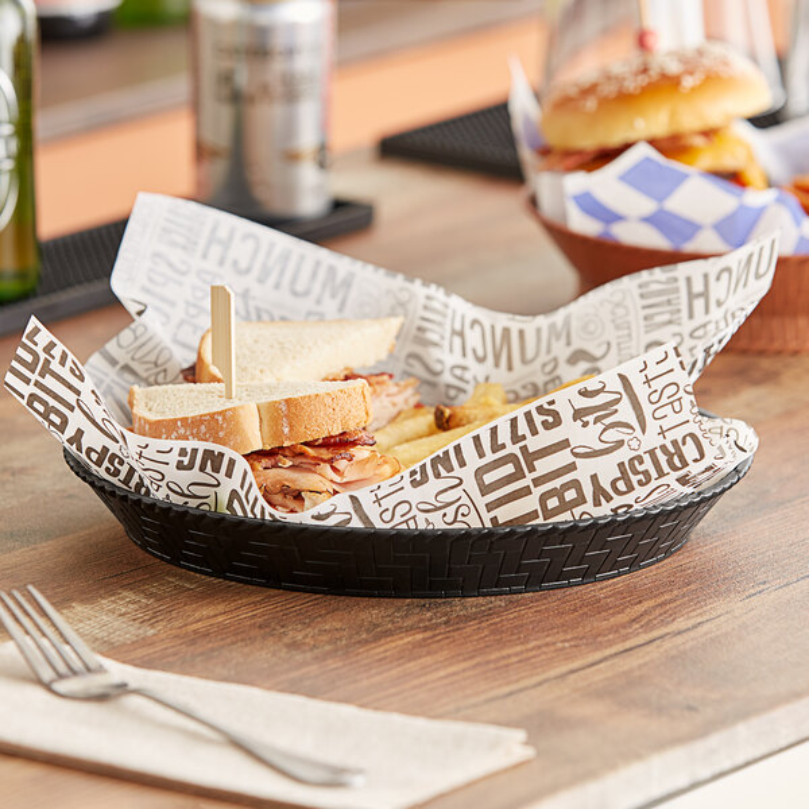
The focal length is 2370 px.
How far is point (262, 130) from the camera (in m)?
1.189
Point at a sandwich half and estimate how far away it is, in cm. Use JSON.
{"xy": [275, 434], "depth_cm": 81.3}
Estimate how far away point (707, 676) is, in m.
0.752
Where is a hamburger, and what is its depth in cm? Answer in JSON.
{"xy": [660, 112], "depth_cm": 110.3}
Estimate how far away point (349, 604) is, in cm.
79.1
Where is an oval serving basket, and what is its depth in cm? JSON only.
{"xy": [405, 549], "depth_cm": 77.3}
